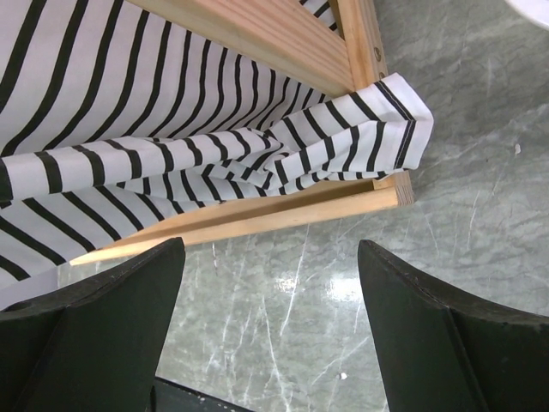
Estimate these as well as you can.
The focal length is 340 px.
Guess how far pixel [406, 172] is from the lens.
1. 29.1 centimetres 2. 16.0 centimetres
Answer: 1
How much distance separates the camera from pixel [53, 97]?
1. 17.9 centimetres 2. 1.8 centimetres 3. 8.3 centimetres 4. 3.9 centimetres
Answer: 1
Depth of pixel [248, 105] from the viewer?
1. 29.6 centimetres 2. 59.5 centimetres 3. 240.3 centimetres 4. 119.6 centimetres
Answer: 1
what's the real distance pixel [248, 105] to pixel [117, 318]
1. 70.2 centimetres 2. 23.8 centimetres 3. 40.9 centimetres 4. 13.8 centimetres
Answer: 2
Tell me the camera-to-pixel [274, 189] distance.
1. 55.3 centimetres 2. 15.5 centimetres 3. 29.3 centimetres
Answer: 3
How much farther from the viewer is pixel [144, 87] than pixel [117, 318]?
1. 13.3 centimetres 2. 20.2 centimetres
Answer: 1
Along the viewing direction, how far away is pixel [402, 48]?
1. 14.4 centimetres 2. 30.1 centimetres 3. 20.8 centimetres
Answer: 2
